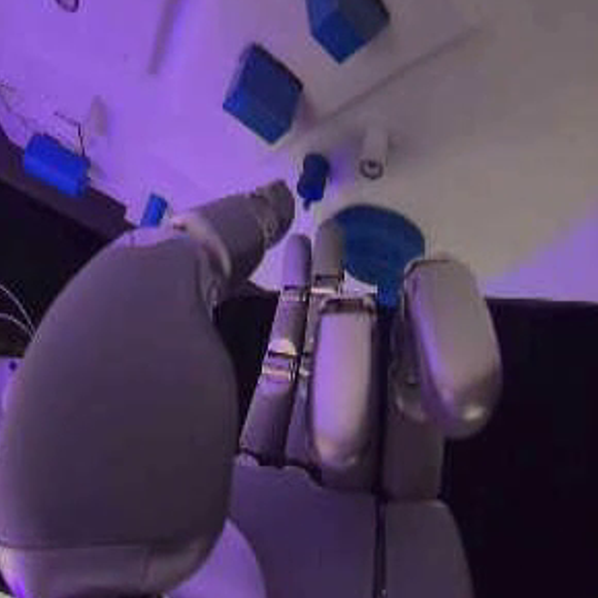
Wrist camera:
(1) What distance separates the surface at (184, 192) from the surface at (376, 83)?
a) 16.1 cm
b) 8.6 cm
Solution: a
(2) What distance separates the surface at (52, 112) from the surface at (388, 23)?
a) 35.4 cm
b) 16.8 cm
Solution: b
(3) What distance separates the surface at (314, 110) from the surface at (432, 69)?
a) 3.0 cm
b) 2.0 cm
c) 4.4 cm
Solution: c
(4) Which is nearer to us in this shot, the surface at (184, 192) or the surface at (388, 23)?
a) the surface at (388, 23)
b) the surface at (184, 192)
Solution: a
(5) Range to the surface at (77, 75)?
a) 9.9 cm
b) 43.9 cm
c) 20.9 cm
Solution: a
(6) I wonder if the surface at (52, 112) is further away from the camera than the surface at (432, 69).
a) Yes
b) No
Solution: a
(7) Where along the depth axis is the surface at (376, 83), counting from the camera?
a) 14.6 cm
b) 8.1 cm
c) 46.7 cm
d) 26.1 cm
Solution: b
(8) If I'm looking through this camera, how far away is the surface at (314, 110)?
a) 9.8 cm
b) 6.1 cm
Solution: a
